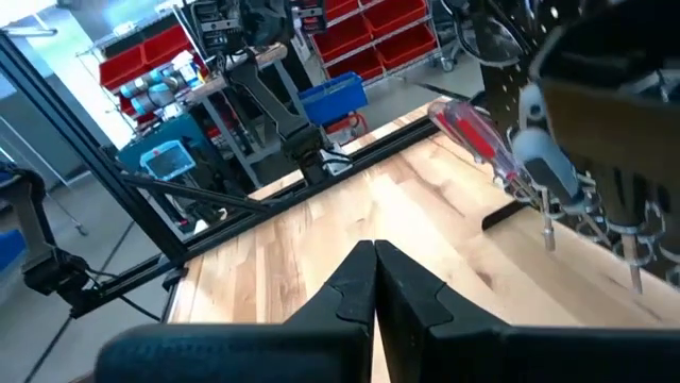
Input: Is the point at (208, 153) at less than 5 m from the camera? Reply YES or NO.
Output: YES
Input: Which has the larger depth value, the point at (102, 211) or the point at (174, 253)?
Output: the point at (102, 211)
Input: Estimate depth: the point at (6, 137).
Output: about 4.19 m
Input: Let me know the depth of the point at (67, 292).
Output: about 0.75 m
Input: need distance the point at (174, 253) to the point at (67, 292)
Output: about 0.24 m
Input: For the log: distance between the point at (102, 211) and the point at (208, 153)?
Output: about 3.23 m
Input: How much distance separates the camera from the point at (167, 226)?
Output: about 0.75 m
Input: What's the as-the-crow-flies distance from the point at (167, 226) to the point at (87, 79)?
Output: about 4.66 m
